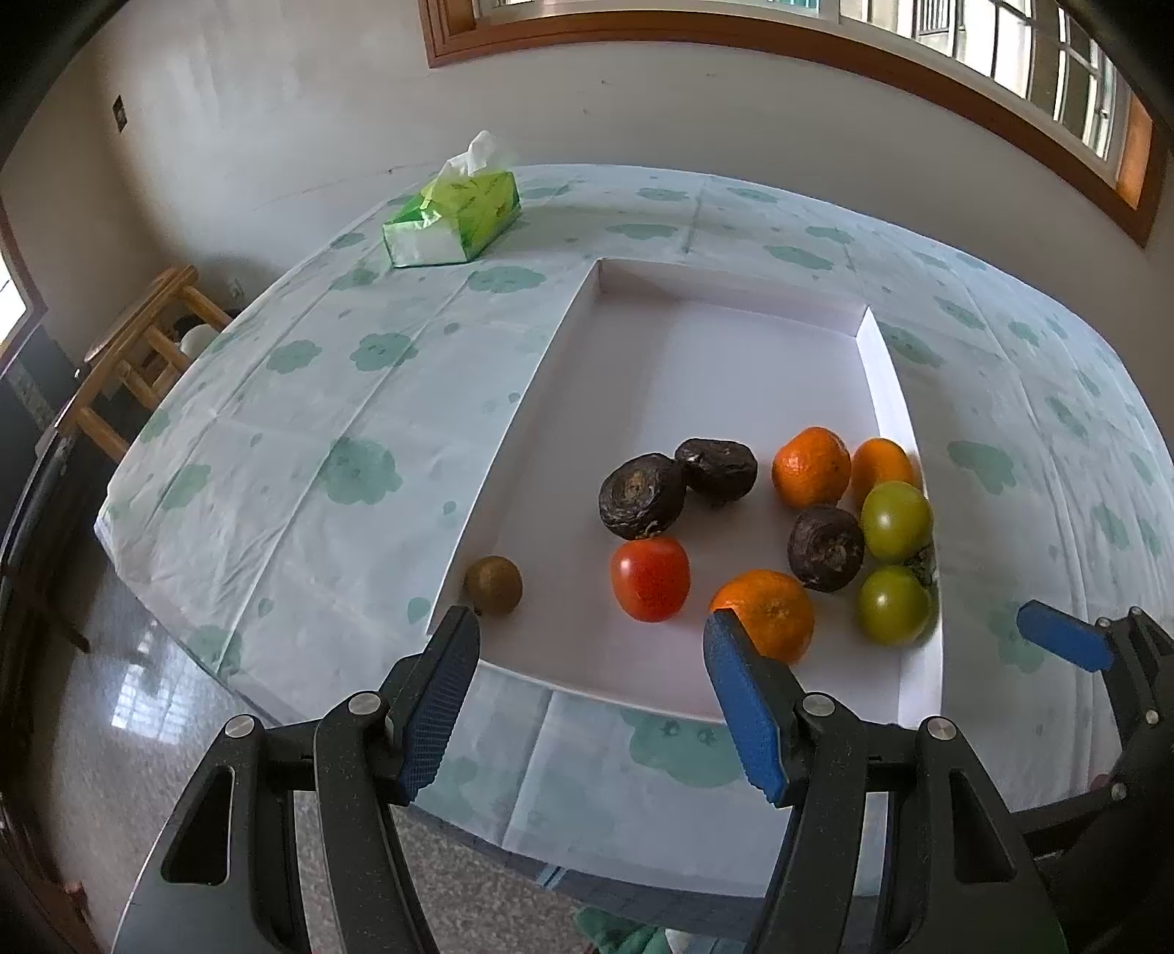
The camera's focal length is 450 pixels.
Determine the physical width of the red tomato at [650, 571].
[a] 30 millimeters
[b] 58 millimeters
[a]
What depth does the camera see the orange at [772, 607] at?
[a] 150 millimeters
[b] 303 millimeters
[a]
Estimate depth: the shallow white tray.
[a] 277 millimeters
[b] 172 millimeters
[a]
